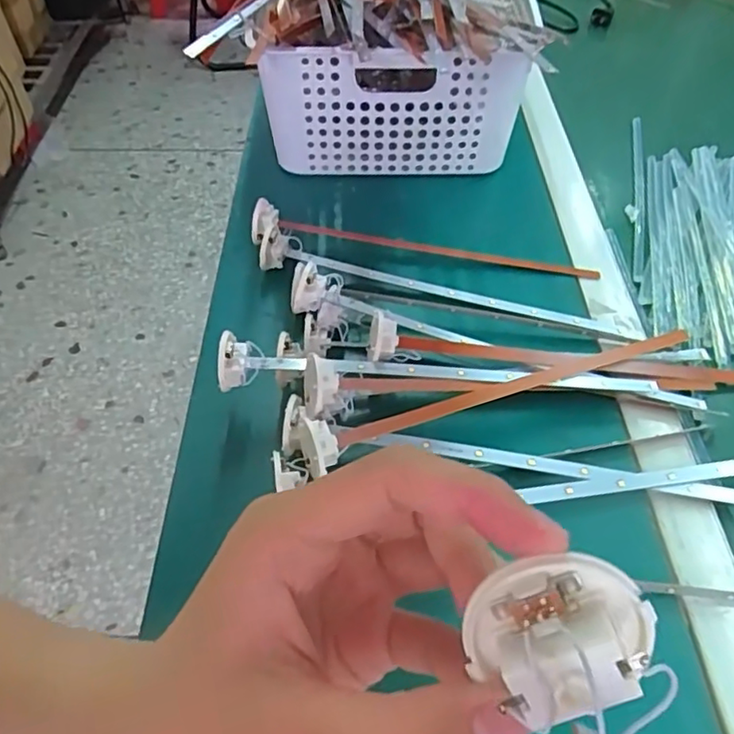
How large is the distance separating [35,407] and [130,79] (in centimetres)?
142.0

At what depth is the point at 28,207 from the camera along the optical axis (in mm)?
1746

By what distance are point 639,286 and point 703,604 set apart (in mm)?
267

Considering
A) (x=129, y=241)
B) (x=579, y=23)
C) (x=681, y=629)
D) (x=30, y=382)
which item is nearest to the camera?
(x=681, y=629)

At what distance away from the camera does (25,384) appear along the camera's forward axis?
1.350 m

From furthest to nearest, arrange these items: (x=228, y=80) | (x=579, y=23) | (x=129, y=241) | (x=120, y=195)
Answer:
(x=228, y=80) > (x=120, y=195) > (x=129, y=241) > (x=579, y=23)

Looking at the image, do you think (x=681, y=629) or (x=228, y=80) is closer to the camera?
(x=681, y=629)

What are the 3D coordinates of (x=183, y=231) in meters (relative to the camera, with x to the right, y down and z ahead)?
(-0.487, -0.360, 1.656)

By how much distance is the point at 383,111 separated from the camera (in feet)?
1.794

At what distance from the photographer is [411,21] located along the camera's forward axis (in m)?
0.531

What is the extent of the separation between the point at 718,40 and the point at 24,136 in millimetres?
1620

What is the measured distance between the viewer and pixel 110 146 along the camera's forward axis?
193.0cm

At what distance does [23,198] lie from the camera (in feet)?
5.746

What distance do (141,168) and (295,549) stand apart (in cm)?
192.4

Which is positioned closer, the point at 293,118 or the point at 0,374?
the point at 293,118

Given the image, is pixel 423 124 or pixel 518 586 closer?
pixel 518 586

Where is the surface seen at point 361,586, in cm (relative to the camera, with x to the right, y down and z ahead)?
(-0.2, 6.0, 17.1)

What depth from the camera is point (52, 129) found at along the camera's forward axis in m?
1.938

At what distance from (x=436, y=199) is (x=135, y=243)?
47.85 inches

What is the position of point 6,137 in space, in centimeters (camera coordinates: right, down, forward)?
(-91.3, -58.1, 157.8)

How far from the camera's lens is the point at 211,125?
6.623 feet

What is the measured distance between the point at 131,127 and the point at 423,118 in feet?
5.650

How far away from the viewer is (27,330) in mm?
1432
